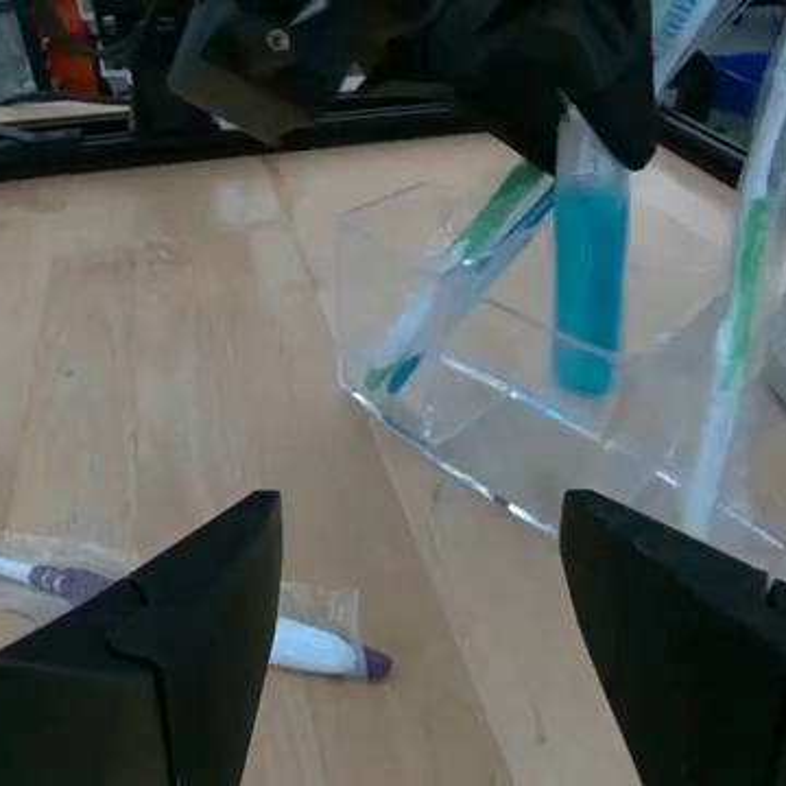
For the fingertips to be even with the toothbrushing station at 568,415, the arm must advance 180 millimeters.
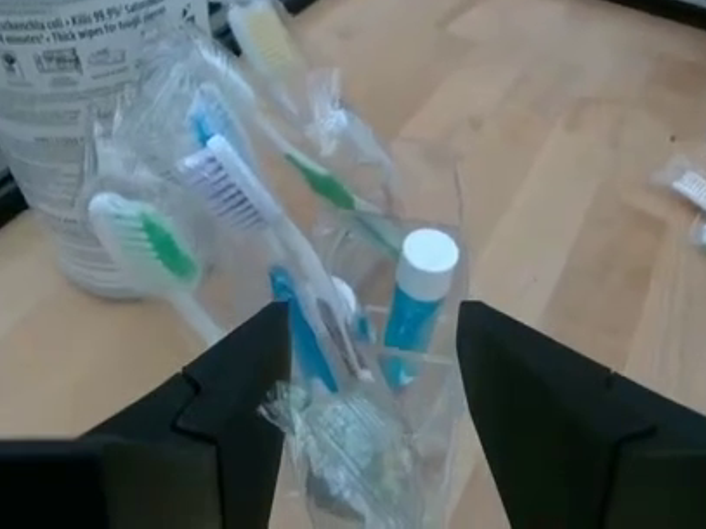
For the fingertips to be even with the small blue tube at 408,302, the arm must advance 110 millimeters.
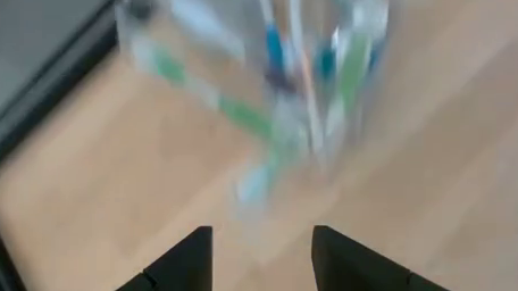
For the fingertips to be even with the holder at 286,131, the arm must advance 238 millimeters.
